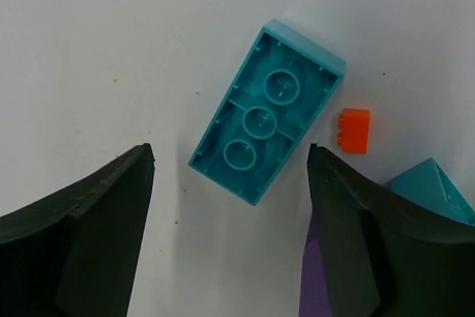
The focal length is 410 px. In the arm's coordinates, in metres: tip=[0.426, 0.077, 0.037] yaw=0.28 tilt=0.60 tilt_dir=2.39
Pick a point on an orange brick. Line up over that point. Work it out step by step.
Orange brick: pixel (353, 119)
Spot straight below the gripper: (234, 151)
Offset right in the image: about 0.042 m
Offset up in the image: about 0.011 m
Image right, in the arm's axes = (cos(yaw), sin(yaw)) = (cos(0.28), sin(0.28)) = (0.961, 0.276)
Image up, in the arm's axes = (-sin(yaw), cos(yaw)) = (-0.276, 0.961)
Move = offset right * image right + offset up * image up = 0.042 * (0.961, 0.276) + 0.011 * (-0.276, 0.961) = (0.037, 0.022) m
Target = tip + move = (0.426, 0.077) + (0.037, 0.022) = (0.463, 0.099) m
Length of the move = sqrt(0.037^2 + 0.022^2) = 0.043 m
Lined up before moving (within 0.02 m)? 0.043 >= 0.02, so no
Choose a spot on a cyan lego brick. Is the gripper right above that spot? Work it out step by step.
Cyan lego brick: pixel (289, 76)
Spot straight below the gripper: (234, 151)
Offset right in the image: about 0.019 m
Offset up in the image: about 0.030 m
Image right, in the arm's axes = (cos(yaw), sin(yaw)) = (cos(0.28), sin(0.28)) = (0.961, 0.276)
Image up, in the arm's axes = (-sin(yaw), cos(yaw)) = (-0.276, 0.961)
Move = offset right * image right + offset up * image up = 0.019 * (0.961, 0.276) + 0.030 * (-0.276, 0.961) = (0.010, 0.034) m
Target = tip + move = (0.426, 0.077) + (0.010, 0.034) = (0.436, 0.111) m
Length of the move = sqrt(0.010^2 + 0.034^2) = 0.035 m
Lined up (within 0.02 m)? 0.035 >= 0.02, so no
